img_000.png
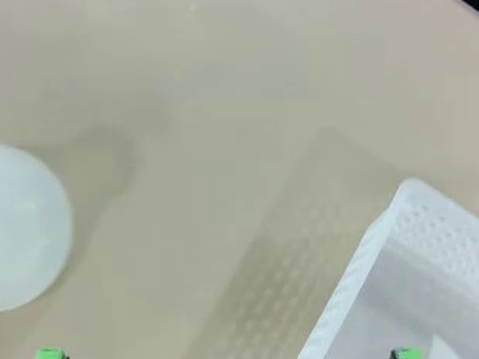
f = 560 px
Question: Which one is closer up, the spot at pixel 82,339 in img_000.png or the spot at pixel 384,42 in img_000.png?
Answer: The spot at pixel 82,339 in img_000.png.

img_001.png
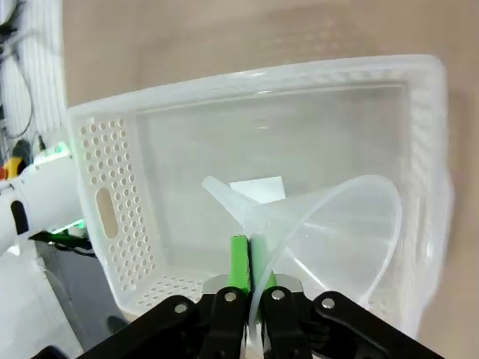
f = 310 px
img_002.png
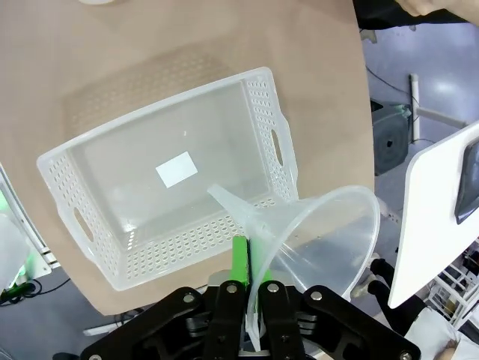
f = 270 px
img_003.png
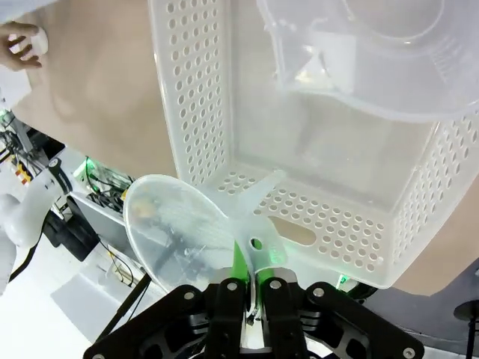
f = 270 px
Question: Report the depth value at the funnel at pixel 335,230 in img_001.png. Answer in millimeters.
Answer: 160 millimetres.

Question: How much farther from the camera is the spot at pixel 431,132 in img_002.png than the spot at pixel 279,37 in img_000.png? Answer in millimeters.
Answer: 1306 millimetres.

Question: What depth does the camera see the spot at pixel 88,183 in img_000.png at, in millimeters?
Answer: 352 millimetres.

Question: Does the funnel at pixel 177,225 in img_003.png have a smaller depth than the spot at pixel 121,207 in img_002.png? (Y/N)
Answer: Y.

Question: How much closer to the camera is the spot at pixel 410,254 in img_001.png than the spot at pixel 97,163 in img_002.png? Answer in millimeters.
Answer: 124 millimetres.

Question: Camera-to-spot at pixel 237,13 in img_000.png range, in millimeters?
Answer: 397 millimetres.

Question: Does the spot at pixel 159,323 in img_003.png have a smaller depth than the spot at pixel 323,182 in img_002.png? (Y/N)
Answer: Y.

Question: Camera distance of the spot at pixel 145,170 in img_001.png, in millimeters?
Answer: 328 millimetres.

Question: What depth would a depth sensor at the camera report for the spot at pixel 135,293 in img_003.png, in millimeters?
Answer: 631 millimetres.

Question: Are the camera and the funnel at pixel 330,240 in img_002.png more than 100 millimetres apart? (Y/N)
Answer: Y.

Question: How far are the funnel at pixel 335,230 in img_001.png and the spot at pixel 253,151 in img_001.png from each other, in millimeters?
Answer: 129 millimetres.

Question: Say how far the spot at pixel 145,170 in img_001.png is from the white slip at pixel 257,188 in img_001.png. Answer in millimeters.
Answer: 127 millimetres.

